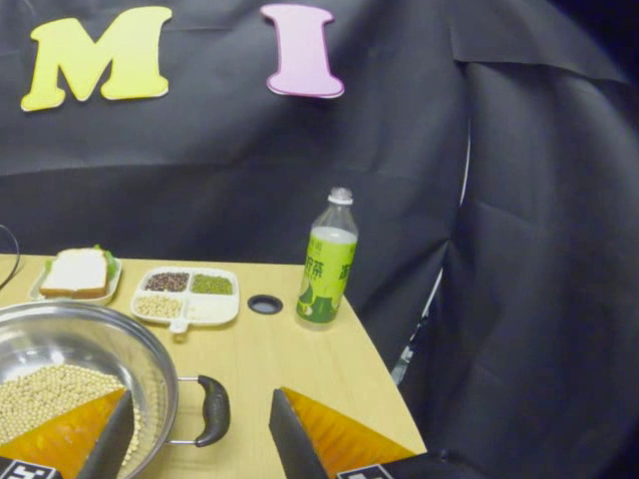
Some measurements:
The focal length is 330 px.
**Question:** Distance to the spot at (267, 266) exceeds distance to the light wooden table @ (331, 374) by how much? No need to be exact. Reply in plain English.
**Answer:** The spot at (267, 266) is 248 mm farther back.

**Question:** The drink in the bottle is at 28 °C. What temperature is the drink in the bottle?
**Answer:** 28 °C

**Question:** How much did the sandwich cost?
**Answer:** Can't tell from the photo.

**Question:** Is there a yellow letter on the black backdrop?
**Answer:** Yes, there is a yellow letter M on it.

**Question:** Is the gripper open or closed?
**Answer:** The gripper is open.

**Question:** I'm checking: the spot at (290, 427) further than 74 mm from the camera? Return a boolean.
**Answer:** true

